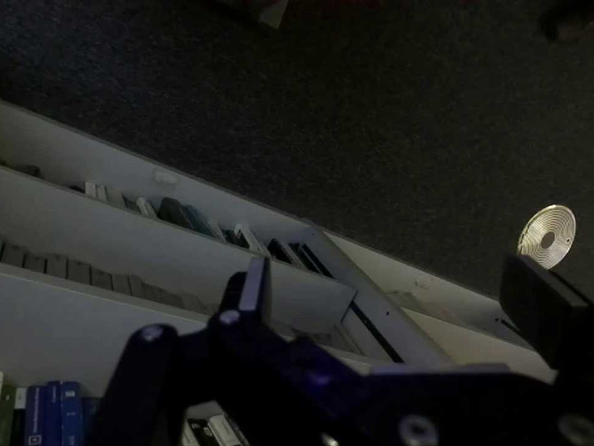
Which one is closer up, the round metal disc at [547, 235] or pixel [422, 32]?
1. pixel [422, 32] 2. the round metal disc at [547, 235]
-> 1
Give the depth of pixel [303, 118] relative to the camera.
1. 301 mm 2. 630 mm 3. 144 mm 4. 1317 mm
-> 4
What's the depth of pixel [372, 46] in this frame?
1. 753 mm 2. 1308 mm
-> 2
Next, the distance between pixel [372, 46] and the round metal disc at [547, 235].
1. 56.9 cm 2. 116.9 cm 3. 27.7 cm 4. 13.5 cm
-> 2
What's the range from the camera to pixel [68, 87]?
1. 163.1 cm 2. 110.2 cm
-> 2
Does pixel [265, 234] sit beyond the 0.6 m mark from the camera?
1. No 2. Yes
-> 2
